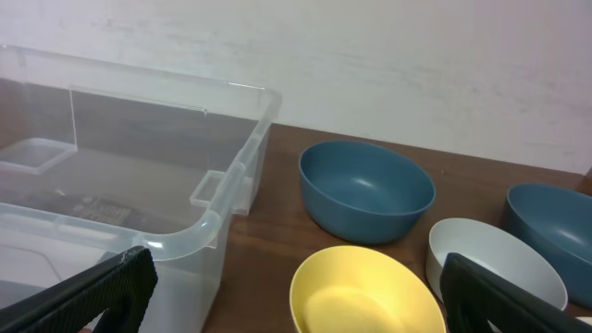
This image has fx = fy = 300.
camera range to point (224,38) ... 532 mm
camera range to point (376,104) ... 568 mm
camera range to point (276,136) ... 568 mm
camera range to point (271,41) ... 525 mm
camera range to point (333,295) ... 281 mm
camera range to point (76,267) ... 173 mm
